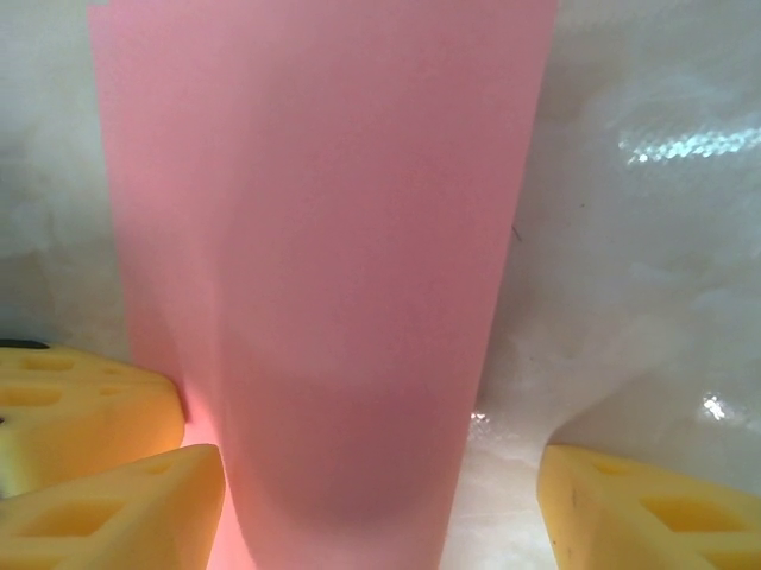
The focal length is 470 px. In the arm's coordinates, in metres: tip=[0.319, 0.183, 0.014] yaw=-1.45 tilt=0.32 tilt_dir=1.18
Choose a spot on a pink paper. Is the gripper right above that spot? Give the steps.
Pink paper: pixel (315, 157)
Going straight down, the gripper lands at: (393, 444)
Error right in the image ≈ -0.015 m
Error up in the image ≈ 0.059 m
Image right, in the arm's axes = (cos(yaw), sin(yaw)) = (cos(-1.45), sin(-1.45)) = (0.121, -0.993)
Image up, in the arm's axes = (-sin(yaw), cos(yaw)) = (0.993, 0.121)
Move = error right × image right + error up × image up = -0.015 × (0.121, -0.993) + 0.059 × (0.993, 0.121) = (0.057, 0.022) m
New position = tip + move = (0.319, 0.183) + (0.057, 0.022) = (0.376, 0.205) m
Length of the move = √(0.057² + 0.022²) = 0.061 m
Lined up (within 0.02 m)? 0.061 ≥ 0.02, so no
